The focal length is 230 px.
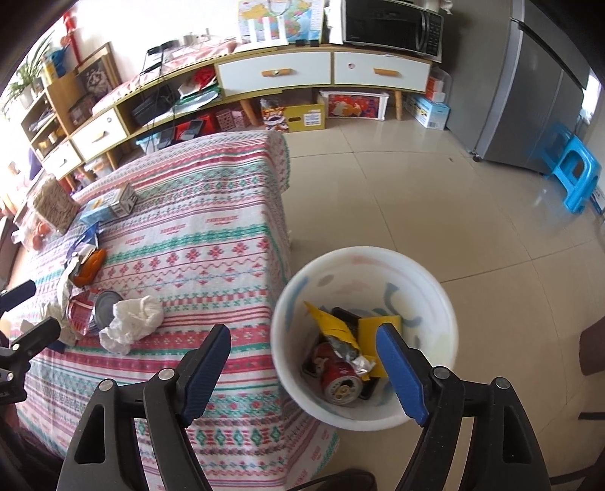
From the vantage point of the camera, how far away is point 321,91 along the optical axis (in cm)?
88.0

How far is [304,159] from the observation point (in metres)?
0.83

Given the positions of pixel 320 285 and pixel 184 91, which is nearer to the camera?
pixel 320 285

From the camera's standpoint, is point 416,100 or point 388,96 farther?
point 416,100

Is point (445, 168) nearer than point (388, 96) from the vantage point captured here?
Yes

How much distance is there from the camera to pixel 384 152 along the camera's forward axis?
2.780 feet

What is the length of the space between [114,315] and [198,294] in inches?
3.79

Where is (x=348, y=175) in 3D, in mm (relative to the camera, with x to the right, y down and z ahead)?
(158, -319, 773)

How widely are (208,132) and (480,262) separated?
124.4cm

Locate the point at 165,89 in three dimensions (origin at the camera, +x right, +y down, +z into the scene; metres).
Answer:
(-0.697, -0.888, 0.761)

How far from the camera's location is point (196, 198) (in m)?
0.29

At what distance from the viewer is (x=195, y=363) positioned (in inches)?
3.19

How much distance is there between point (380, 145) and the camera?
2.859ft

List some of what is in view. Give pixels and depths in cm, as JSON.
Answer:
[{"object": "tissue", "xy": [132, 317], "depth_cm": 17.9}, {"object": "table", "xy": [212, 234], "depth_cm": 26.4}, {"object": "white trash bin", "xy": [446, 302], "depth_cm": 21.1}, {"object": "red can", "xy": [340, 382], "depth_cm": 25.5}]

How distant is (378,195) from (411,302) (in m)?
0.54

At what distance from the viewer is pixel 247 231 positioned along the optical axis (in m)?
0.27

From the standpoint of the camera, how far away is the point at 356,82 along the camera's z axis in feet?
2.62

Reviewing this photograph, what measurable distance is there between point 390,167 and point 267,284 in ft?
2.56
